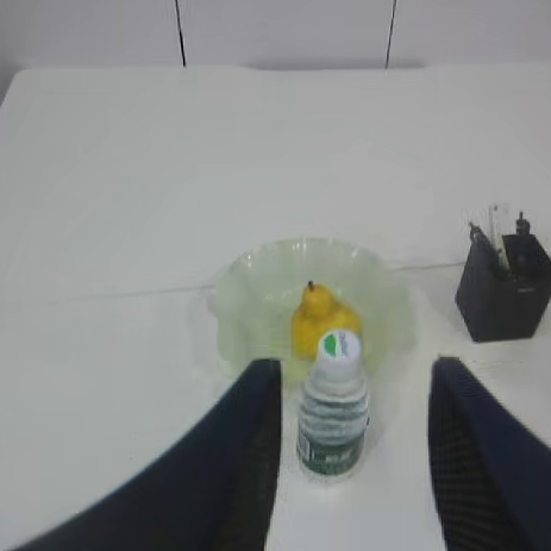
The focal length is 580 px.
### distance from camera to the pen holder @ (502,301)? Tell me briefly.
Looking through the camera, the pen holder @ (502,301) is about 24.4in away.

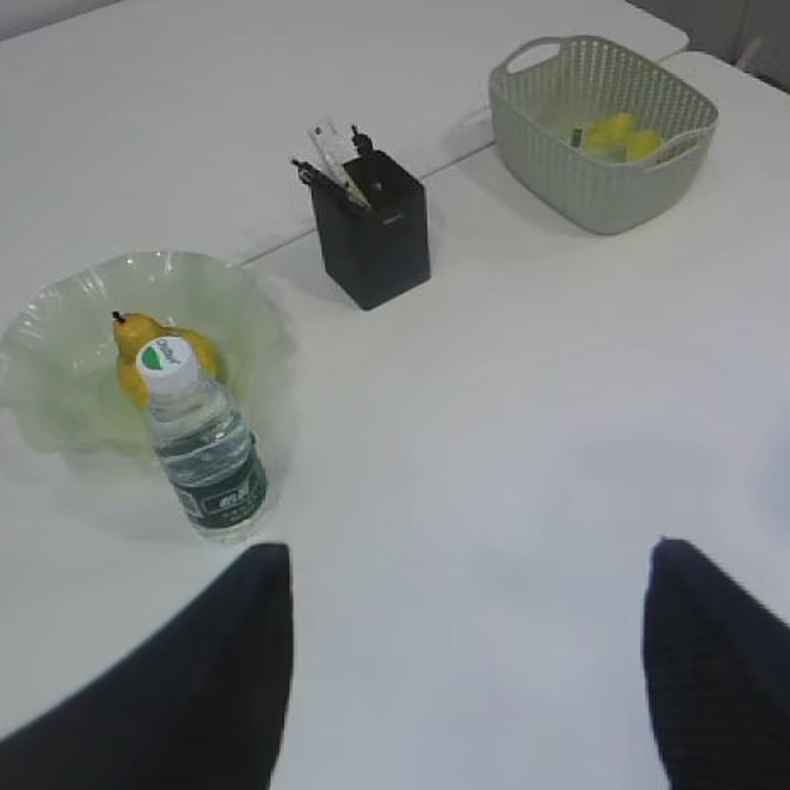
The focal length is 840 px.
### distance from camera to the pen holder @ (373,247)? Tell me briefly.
Looking through the camera, the pen holder @ (373,247) is about 27.5in away.

